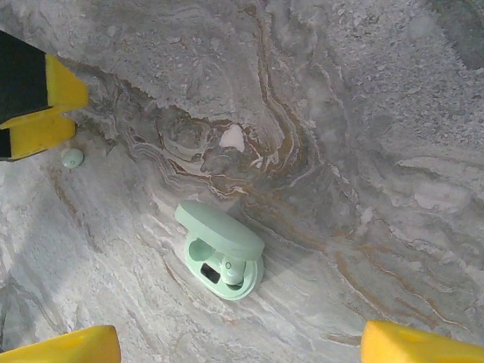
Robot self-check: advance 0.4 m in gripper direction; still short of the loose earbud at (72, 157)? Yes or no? No
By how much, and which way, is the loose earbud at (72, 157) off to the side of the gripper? It comes to 15.6 cm left.
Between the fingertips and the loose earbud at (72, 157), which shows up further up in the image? The loose earbud at (72, 157) is further up in the image.
